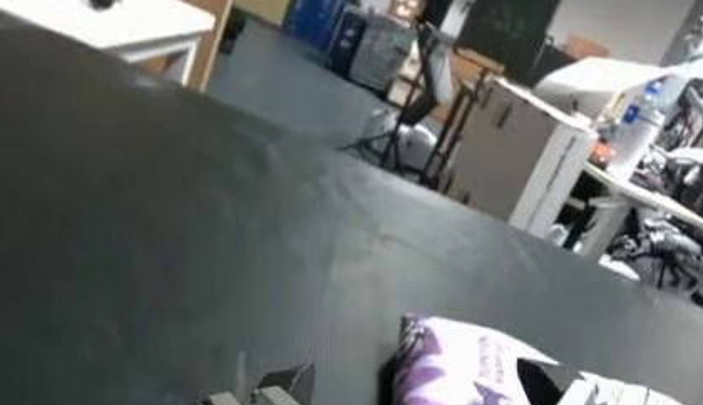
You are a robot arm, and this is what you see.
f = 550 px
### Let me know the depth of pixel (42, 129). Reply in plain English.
The distance between the lens and pixel (42, 129) is 0.371 metres.

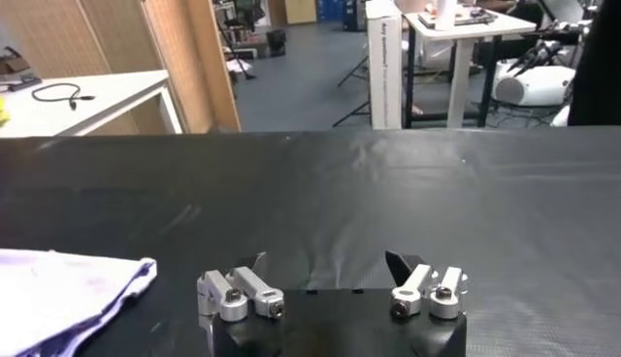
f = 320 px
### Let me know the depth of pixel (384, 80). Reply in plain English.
The distance between the lens and pixel (384, 80) is 1.172 metres.

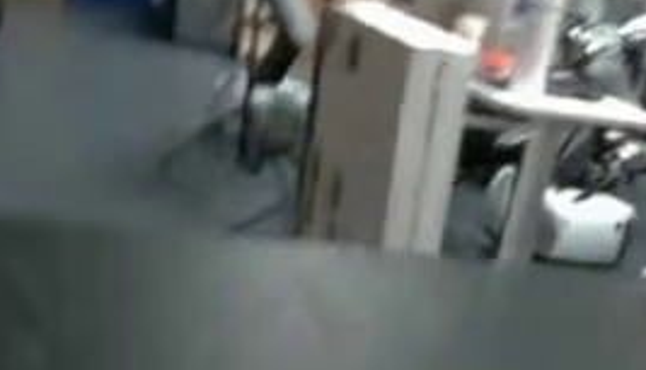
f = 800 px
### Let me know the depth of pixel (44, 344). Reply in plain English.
The distance between the lens and pixel (44, 344) is 0.438 metres.

